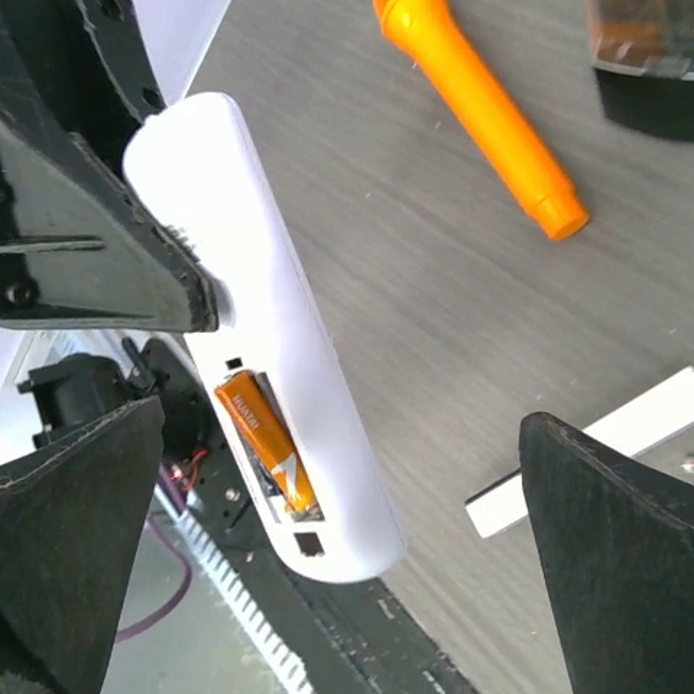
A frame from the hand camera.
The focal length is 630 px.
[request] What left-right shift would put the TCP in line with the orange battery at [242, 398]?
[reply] Left 2.6 cm
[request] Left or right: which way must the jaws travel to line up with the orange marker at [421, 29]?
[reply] Right
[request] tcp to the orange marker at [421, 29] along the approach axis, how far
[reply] 35.1 cm
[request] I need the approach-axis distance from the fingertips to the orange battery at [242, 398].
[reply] 1.4 cm
